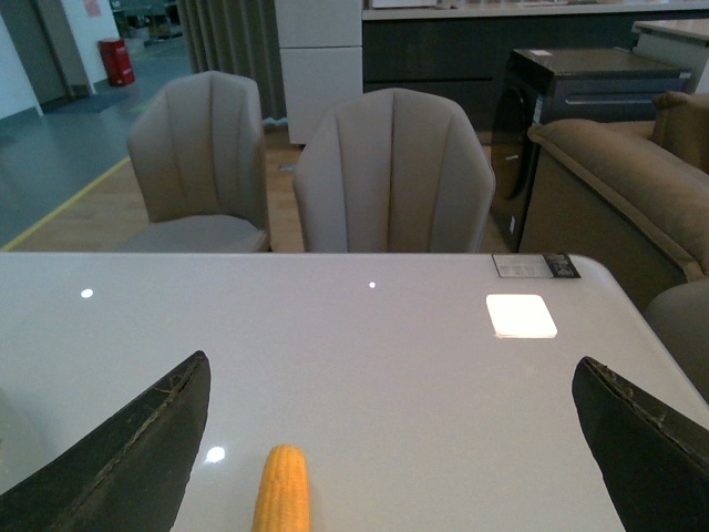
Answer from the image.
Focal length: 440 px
- range the surface at (x=342, y=207) to the surface at (x=533, y=262): 19.2 inches.
- the corn @ (x=281, y=488) or the surface at (x=460, y=426) nearer camera: The corn @ (x=281, y=488).
- sensor-to-surface at (x=615, y=300) distance: 26.9 inches.
